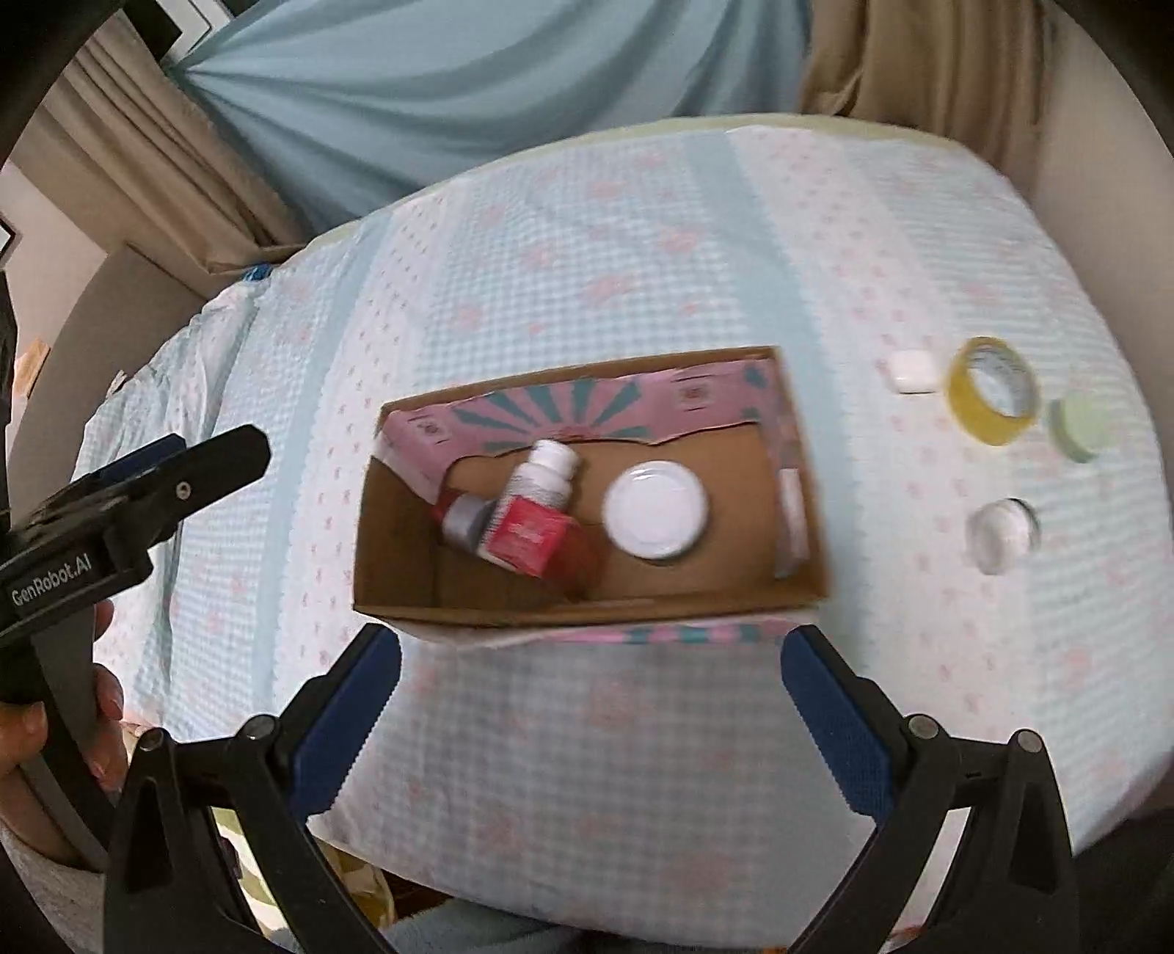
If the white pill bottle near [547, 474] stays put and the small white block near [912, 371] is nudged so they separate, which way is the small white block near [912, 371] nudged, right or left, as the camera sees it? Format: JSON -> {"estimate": "right"}
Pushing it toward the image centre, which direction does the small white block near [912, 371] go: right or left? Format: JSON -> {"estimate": "left"}
